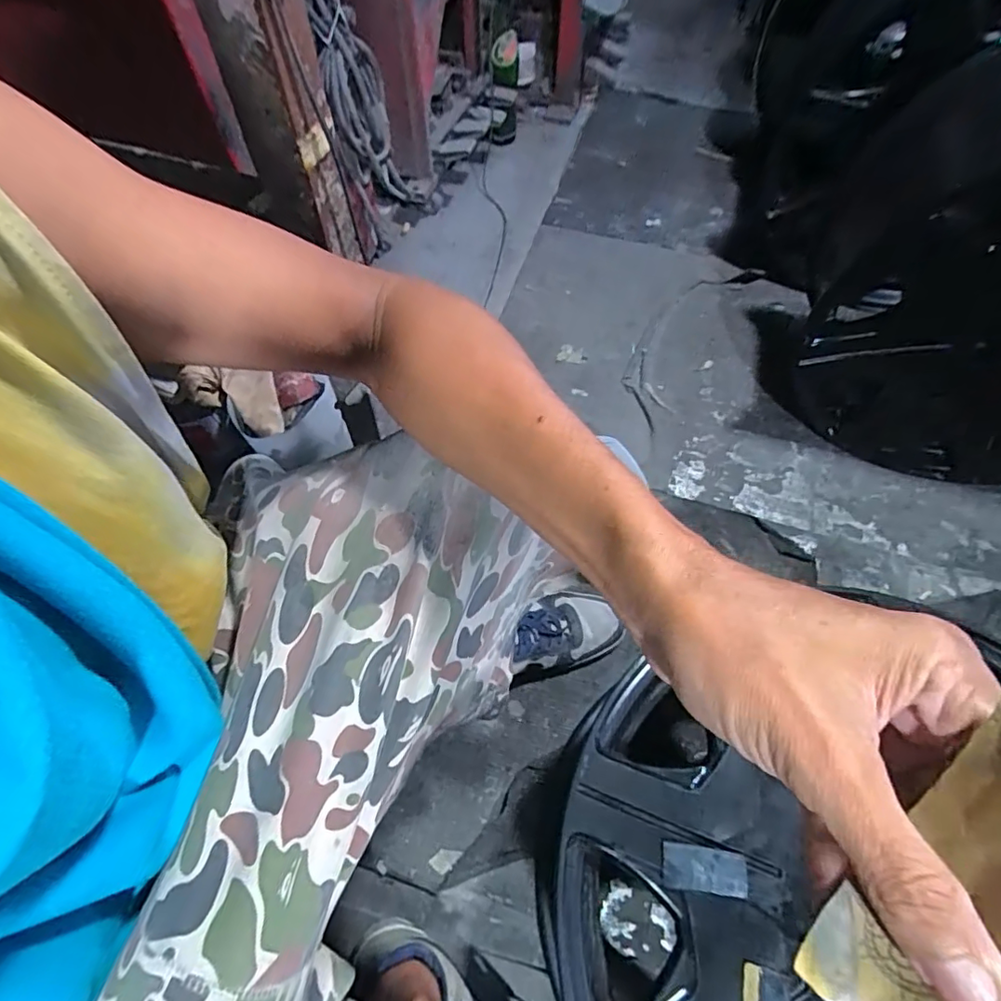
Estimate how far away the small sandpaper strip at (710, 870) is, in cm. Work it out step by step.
Opposite edges: (662, 864), (748, 876)
True size: about 6.9 cm
Size in the image = sqrt((748 - 662)^2 + (876 - 864)^2) = 87 px
Focal length: about 530 px
Distance from the camera = focal length * true size / size in the image = 530 * 6.9 / 87 = 42.0 cm
